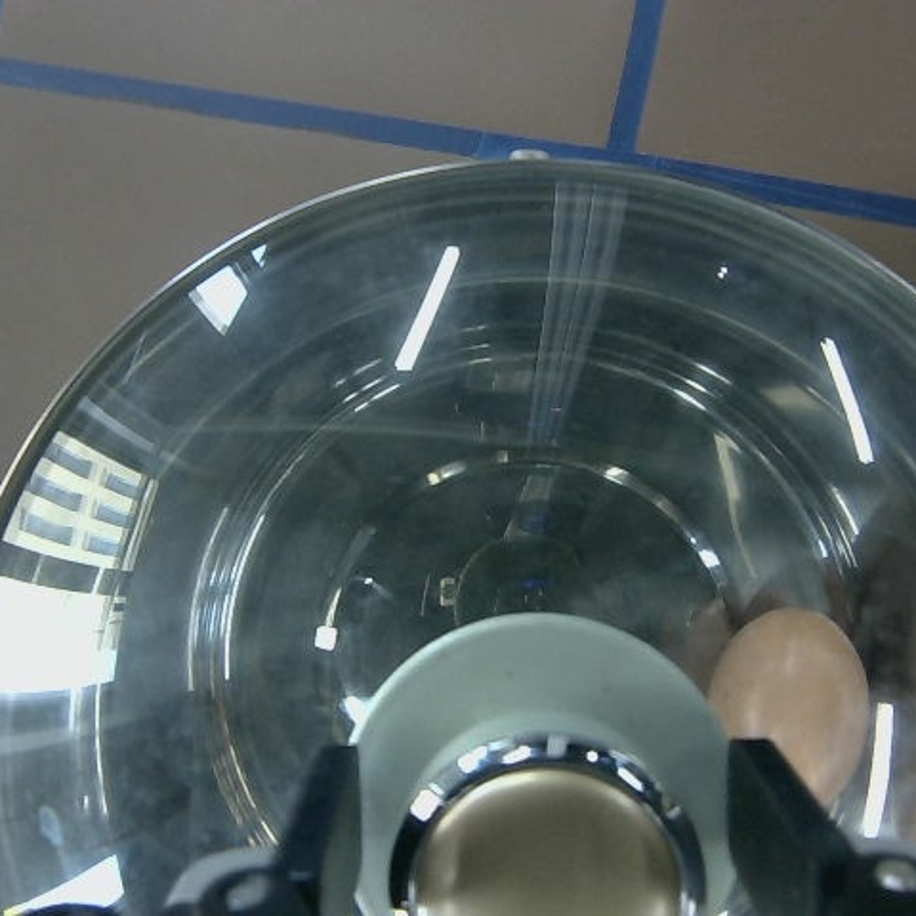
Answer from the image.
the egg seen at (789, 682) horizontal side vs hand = right
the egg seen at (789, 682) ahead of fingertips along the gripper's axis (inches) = 3.2
